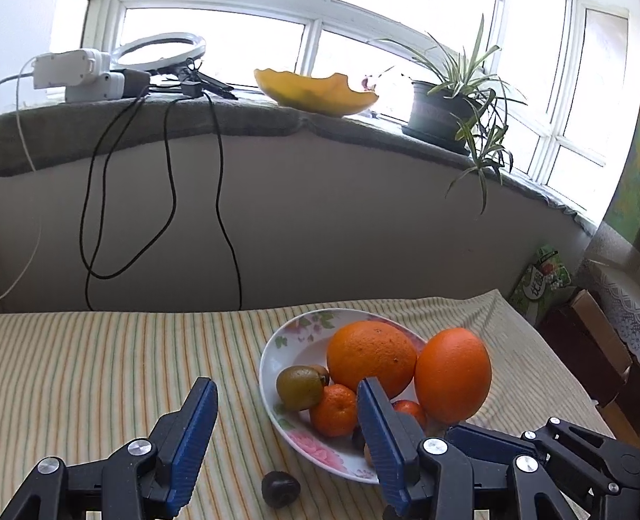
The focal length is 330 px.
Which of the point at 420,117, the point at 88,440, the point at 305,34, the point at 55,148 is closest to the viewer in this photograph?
the point at 88,440

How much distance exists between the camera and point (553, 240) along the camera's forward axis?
0.78 metres

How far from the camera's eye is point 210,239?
0.42 m

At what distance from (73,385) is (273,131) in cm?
35.3

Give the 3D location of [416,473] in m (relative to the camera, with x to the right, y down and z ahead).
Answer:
(0.026, 0.052, 0.066)

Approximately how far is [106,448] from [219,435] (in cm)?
8.6

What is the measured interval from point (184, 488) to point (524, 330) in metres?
0.50

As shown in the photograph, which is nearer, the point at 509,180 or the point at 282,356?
the point at 282,356

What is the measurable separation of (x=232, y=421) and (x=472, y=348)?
19.0 centimetres

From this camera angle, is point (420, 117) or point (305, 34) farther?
point (305, 34)

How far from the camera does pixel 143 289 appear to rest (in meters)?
0.41

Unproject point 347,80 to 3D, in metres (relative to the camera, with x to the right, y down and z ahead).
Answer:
(0.040, -0.233, 0.375)

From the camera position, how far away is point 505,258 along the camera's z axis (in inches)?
28.41

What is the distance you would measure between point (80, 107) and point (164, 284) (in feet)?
0.91

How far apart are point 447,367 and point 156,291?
0.39 metres

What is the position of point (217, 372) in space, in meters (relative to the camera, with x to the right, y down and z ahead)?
(-0.085, 0.094, 0.250)

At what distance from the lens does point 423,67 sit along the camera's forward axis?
1181mm

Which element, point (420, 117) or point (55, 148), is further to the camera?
point (420, 117)

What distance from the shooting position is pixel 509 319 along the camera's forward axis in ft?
1.44

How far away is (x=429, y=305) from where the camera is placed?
416 mm

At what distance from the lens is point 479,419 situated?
0.873 feet

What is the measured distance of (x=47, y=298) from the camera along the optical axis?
0.35 m

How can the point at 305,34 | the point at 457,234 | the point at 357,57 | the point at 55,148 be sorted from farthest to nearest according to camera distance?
the point at 357,57 → the point at 305,34 → the point at 457,234 → the point at 55,148
